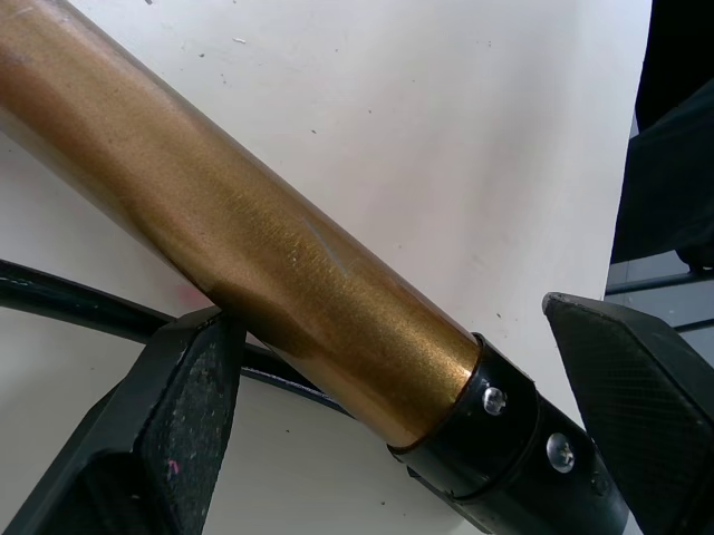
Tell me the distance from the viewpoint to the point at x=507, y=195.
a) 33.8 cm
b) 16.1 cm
b
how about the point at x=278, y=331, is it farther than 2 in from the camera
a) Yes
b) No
a
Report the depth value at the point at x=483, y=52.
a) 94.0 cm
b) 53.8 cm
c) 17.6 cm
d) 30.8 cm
c
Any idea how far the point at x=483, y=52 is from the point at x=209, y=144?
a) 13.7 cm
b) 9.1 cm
a
